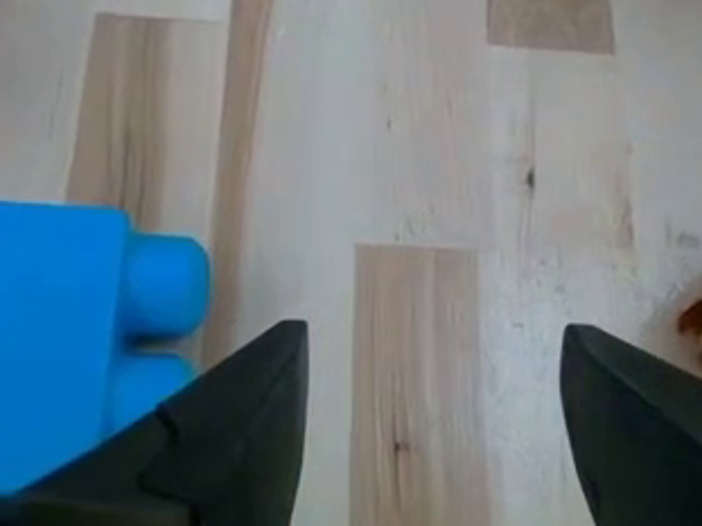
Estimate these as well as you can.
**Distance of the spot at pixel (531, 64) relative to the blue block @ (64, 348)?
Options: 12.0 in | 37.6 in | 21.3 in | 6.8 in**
6.8 in

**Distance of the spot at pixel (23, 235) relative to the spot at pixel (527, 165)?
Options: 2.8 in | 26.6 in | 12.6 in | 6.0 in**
6.0 in

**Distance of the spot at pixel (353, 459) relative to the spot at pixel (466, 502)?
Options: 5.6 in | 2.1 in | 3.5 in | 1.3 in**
1.3 in

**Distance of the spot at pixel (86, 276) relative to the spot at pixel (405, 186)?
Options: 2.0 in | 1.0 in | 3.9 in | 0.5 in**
3.9 in

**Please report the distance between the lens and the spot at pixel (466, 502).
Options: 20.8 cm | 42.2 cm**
20.8 cm

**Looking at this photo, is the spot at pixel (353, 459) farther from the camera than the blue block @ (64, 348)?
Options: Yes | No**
Yes

